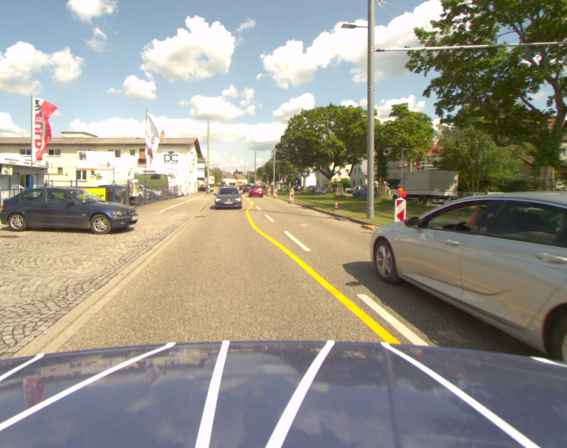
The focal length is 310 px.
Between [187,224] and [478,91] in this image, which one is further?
[478,91]

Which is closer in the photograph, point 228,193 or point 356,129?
point 228,193

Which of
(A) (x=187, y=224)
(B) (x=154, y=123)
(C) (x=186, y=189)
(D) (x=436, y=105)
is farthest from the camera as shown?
(C) (x=186, y=189)

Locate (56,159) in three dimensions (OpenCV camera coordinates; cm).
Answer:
(-3224, -893, 3816)

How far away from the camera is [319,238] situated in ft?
32.9

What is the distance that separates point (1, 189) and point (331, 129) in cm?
4180

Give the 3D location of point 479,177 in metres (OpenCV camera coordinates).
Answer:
(18.05, -4.67, 33.05)

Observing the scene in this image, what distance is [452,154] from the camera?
33.1 metres

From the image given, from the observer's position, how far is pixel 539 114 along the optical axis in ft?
59.7

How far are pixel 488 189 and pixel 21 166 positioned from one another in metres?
43.0

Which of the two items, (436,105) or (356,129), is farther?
(356,129)

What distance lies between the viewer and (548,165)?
17.5 m

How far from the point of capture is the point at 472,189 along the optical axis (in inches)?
1476

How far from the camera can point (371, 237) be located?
11.0 meters

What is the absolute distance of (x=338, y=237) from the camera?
1065 centimetres

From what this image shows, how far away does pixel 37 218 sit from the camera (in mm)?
8138

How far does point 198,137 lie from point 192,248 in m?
41.8

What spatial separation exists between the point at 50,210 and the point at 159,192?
16592 mm

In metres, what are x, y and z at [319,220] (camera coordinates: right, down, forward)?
(1.56, -0.24, 15.68)

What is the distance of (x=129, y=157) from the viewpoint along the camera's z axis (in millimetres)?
39925

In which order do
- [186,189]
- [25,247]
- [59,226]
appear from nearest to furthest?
[25,247] → [59,226] → [186,189]

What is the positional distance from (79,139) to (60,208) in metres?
41.7

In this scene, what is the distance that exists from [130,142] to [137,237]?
36.9m
